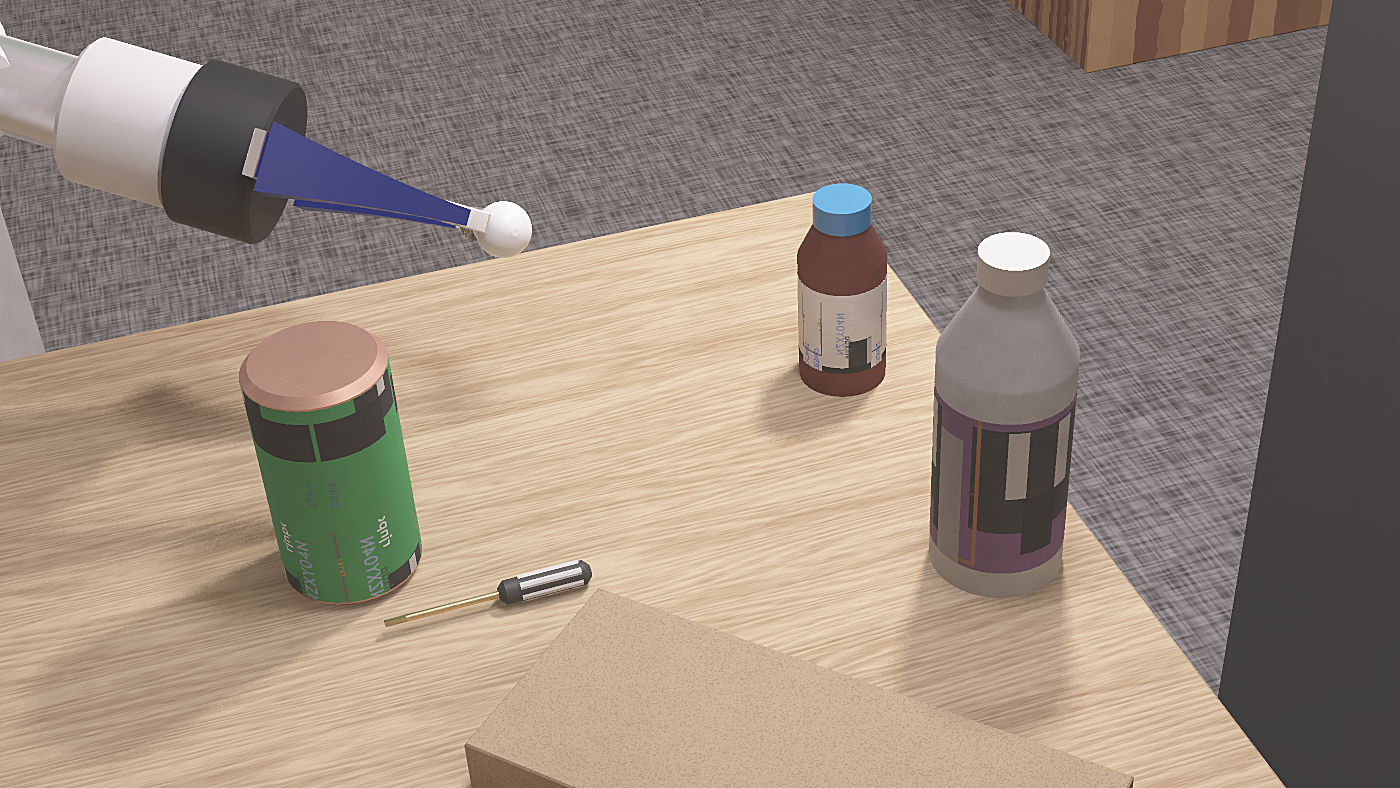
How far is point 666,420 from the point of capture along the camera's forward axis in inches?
39.12

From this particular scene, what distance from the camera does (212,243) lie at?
7.780 ft

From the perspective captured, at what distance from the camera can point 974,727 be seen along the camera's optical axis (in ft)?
2.542

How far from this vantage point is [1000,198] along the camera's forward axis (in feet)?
7.773

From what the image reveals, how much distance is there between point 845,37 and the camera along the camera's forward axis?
274.7 centimetres

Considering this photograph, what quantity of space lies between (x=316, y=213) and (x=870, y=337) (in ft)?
5.111

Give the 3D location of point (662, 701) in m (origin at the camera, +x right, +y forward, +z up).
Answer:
(-0.016, 0.795, -0.129)

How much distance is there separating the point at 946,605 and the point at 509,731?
0.215 meters

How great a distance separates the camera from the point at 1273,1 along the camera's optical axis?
2.648 m

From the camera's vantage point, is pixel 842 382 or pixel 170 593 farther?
pixel 842 382

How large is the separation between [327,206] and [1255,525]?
83.6 centimetres

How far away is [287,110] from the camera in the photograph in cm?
92.2

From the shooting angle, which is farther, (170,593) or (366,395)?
(170,593)

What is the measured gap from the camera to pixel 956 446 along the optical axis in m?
0.834

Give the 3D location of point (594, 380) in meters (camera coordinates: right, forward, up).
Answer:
(-0.057, 1.025, 0.007)

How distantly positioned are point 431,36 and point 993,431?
213.5 cm

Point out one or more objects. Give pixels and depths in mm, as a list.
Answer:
- bulb (503, 230): 911 mm
- screwdriver (517, 589): 879 mm

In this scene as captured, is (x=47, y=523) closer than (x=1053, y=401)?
No
